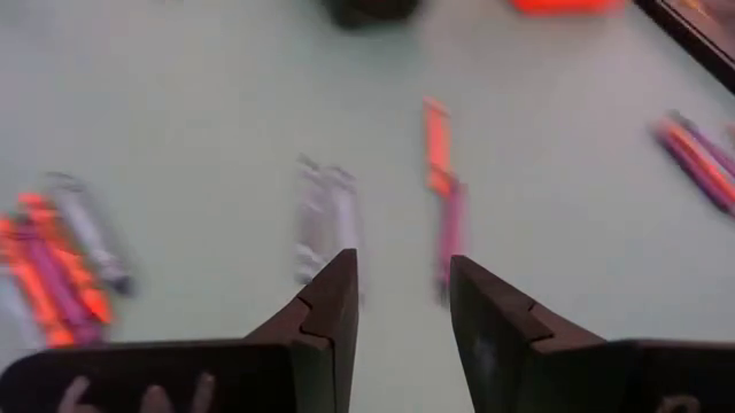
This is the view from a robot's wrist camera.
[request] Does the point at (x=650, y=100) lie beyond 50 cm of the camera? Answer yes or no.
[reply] No
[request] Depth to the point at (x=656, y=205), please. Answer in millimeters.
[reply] 262 mm
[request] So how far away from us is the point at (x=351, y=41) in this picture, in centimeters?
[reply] 33.4 cm
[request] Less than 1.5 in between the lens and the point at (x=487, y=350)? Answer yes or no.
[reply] No
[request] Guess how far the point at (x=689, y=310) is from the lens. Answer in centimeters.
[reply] 21.3 cm
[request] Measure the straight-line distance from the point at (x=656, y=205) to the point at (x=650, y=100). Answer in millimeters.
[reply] 146 mm
